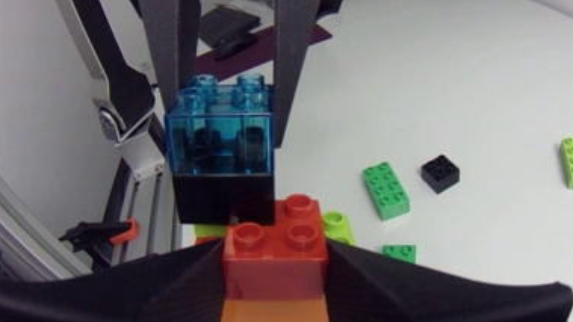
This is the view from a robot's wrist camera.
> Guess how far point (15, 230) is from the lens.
Somewhere near 0.179 m.
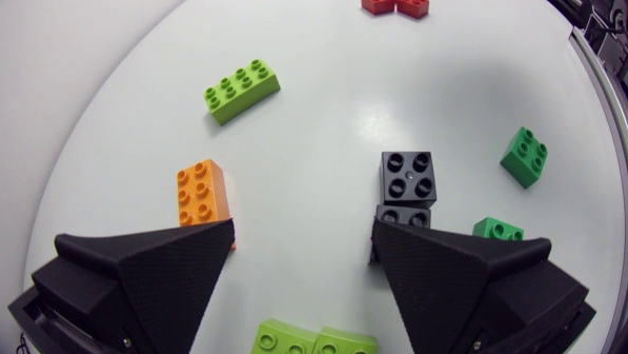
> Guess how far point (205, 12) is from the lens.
Somewhere near 0.332 m.
